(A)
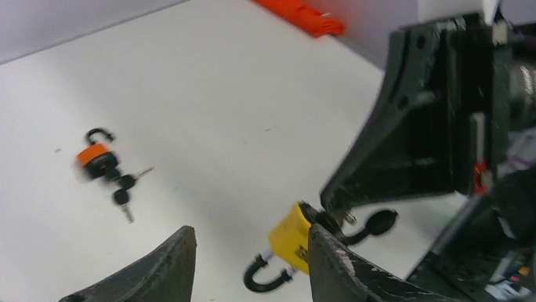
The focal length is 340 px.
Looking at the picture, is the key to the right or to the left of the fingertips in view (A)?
left
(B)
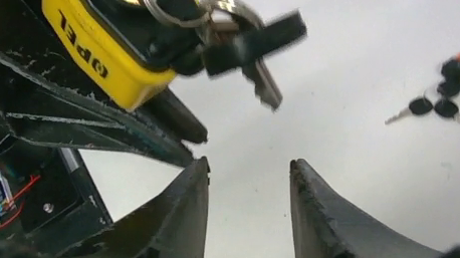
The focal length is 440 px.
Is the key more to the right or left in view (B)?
right
